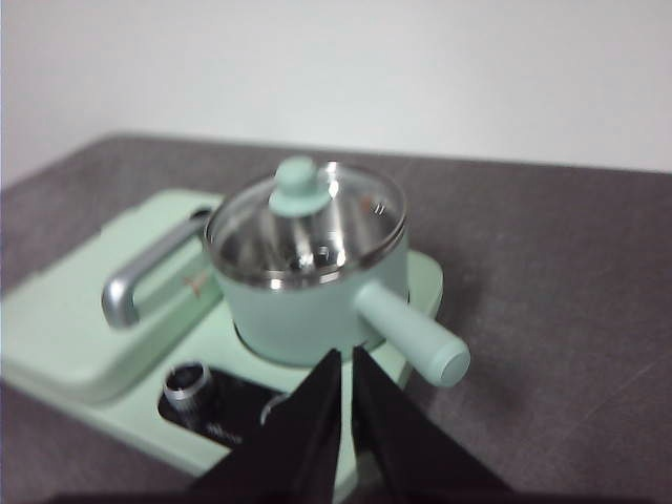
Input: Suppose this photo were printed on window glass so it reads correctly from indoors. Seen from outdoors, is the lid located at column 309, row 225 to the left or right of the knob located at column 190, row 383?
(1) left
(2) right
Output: 1
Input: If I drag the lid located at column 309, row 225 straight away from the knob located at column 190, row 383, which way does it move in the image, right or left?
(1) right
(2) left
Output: 1
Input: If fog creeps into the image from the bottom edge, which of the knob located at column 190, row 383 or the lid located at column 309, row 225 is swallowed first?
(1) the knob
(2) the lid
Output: 1
